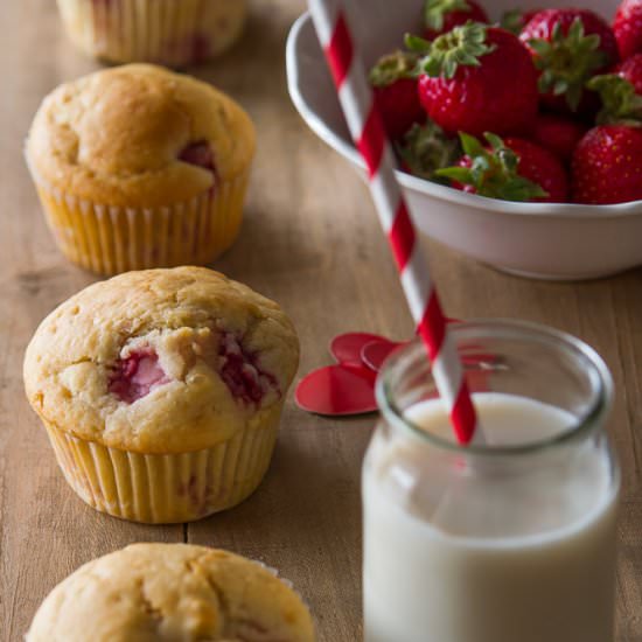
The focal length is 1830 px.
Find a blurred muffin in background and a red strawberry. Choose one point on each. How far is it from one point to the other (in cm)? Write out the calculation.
Blurred muffin in background: pixel (140, 168), depth: about 54.2 cm
Red strawberry: pixel (477, 81), depth: about 52.7 cm
Gap across the image: about 10.2 cm
Depth gap = 54.2 - 52.7 = 1.5 cm
Straight-line distance = sqrt(gap across the image^2 + depth gap^2) = sqrt(10.2^2 + 1.5^2) = 10.3 cm
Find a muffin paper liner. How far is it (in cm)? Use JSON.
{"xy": [167, 474], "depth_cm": 46.9}
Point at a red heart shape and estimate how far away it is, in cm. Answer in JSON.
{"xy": [337, 390], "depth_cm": 51.7}
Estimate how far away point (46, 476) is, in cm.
49.4
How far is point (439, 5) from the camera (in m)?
0.582
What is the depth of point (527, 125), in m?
0.541
